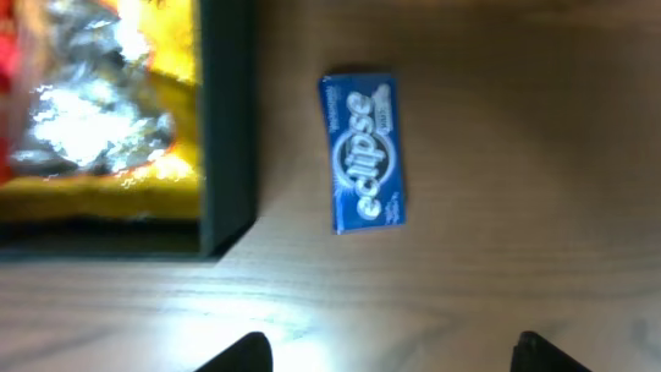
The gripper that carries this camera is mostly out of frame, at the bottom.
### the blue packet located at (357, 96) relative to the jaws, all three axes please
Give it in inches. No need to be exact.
1 in to the left, 2 in up, 5 in forward

